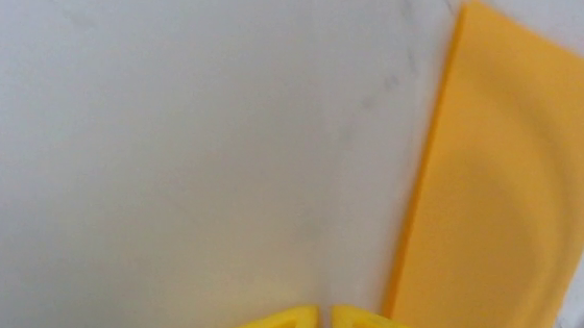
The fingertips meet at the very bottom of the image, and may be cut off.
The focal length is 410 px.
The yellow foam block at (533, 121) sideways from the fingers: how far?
Right: 59 millimetres.
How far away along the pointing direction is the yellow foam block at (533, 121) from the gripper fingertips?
44 millimetres.
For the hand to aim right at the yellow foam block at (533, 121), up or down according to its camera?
Up.
